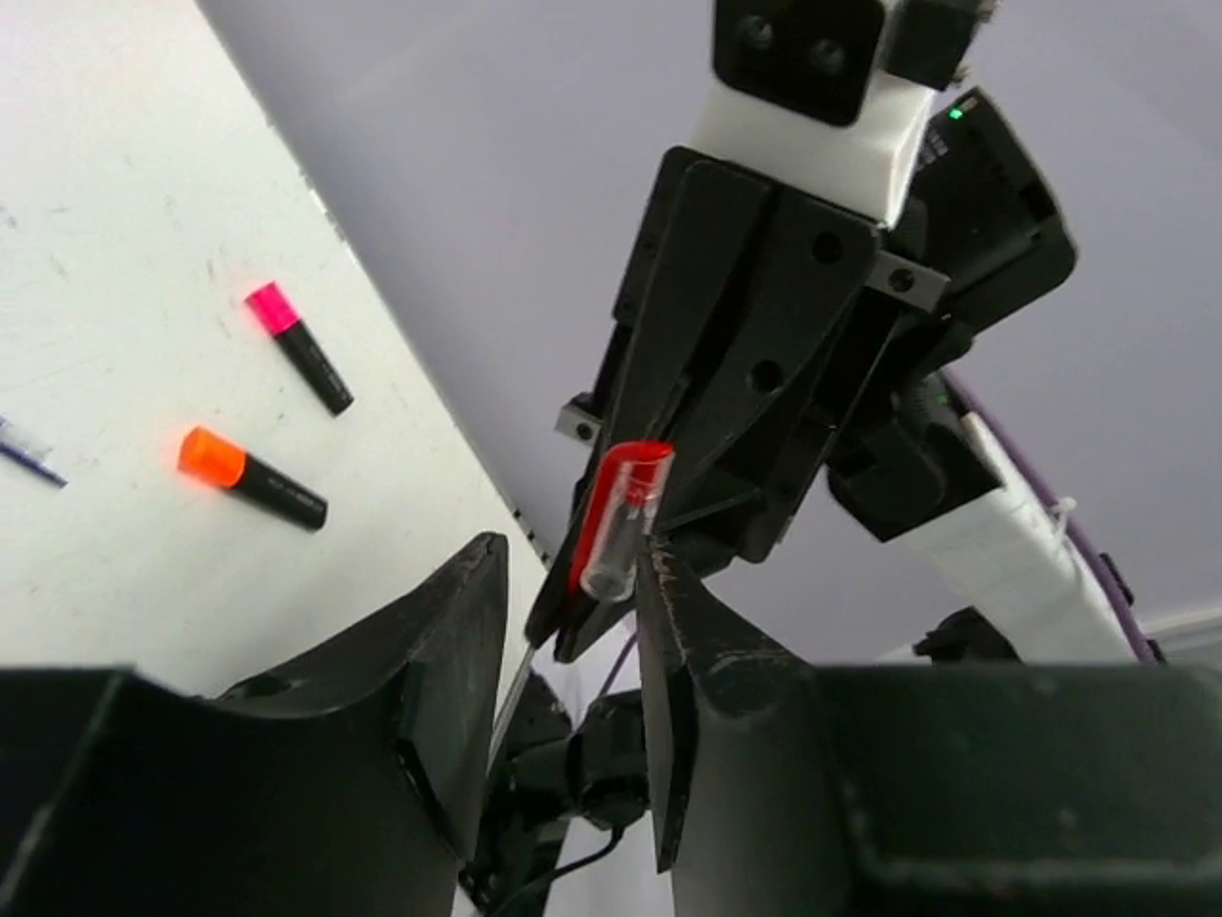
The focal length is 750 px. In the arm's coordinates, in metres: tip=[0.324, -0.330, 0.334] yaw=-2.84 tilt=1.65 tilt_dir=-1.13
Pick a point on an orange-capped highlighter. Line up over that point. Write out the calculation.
Orange-capped highlighter: at (210, 457)
Going straight down, the gripper lands at: (569, 550)
Offset right in the image ≈ 0.040 m, ignoring height (the point only appears left of the landing spot because of the viewpoint)
Offset up in the image ≈ 0.236 m
Image right, in the arm's axes = (cos(yaw), sin(yaw)) = (cos(-2.84), sin(-2.84)) = (-0.955, -0.297)
Image up, in the arm's axes = (-sin(yaw), cos(yaw)) = (0.297, -0.955)
Move = offset right × image right + offset up × image up = 0.040 × (-0.955, -0.297) + 0.236 × (0.297, -0.955) = (0.032, -0.237) m
Goal = tip + move = (0.324, -0.330) + (0.032, -0.237) = (0.356, -0.567) m
Length of the move = √(0.032² + (-0.237)²) = 0.239 m
Lined up before moving (within 0.02 m)? 0.239 ≥ 0.02, so no
